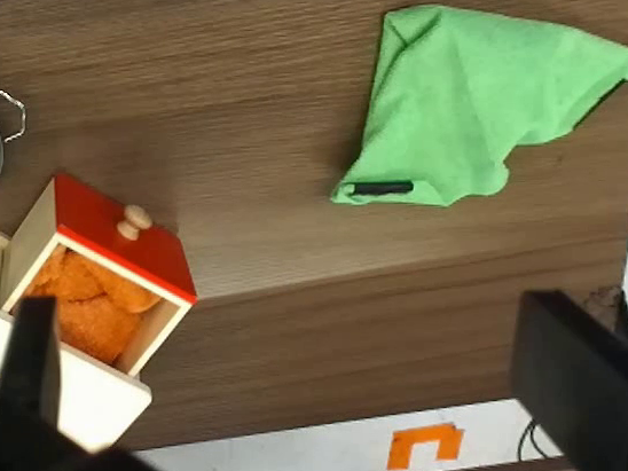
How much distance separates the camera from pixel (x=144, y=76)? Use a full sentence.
The camera is separated from pixel (x=144, y=76) by 590 millimeters.

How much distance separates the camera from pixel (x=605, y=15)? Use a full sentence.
The camera is separated from pixel (x=605, y=15) by 649 millimeters.

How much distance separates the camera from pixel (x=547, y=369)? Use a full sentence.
The camera is separated from pixel (x=547, y=369) by 160 millimeters.

